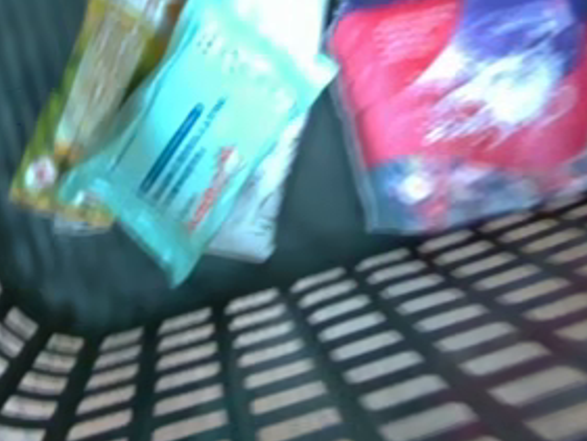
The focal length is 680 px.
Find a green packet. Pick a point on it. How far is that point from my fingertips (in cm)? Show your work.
Where the fingertips would meet: at (251, 371), depth ≈ 9.5 cm
Green packet: at (193, 132), depth ≈ 32.3 cm
Forward = object depth − fingertip depth = 32.3 − 9.5 = 22.8 cm
Right of the fingertips ≈ -3.0 cm
Down from the fingertips ≈ -3.3 cm
Total distance = √(forward² + right² + down²) = √(22.8² + (-3.0)² + (-3.3)²) = 23.2 cm
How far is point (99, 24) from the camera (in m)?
0.329
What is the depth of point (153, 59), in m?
0.345
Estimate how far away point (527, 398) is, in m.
0.199
